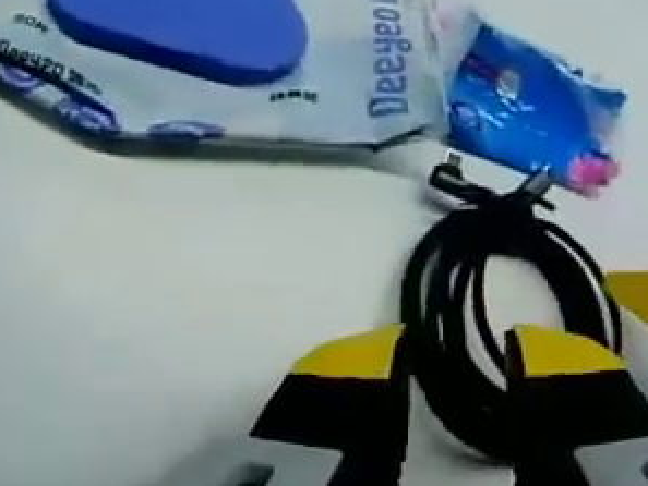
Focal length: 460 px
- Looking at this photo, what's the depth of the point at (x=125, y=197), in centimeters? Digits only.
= 13.6
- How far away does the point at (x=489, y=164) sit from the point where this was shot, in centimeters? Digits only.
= 21.2
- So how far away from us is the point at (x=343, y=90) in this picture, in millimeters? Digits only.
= 176
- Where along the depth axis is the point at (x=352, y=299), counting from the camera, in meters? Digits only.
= 0.156
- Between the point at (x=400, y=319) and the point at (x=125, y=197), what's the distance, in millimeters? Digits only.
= 99
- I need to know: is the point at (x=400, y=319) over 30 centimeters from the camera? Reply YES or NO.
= NO
